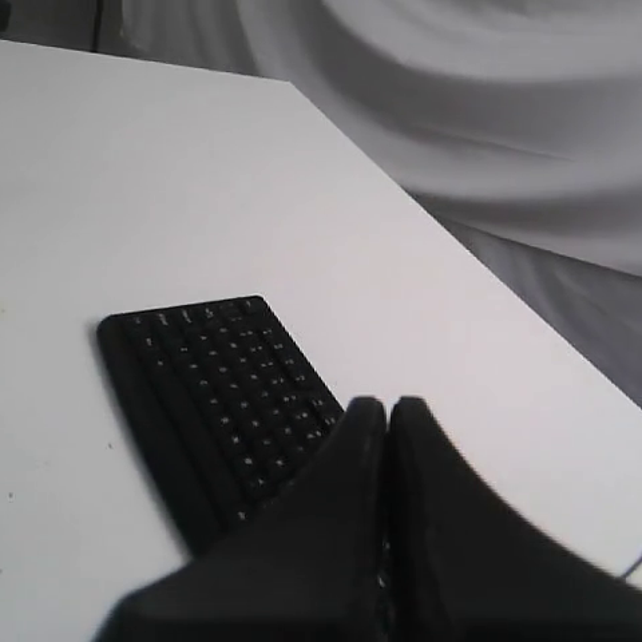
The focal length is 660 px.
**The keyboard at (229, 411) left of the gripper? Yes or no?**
Yes

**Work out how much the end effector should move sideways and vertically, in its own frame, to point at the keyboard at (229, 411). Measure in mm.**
Go 105mm left and 170mm down.

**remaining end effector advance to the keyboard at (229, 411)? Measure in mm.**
The keyboard at (229, 411) is 314mm ahead.

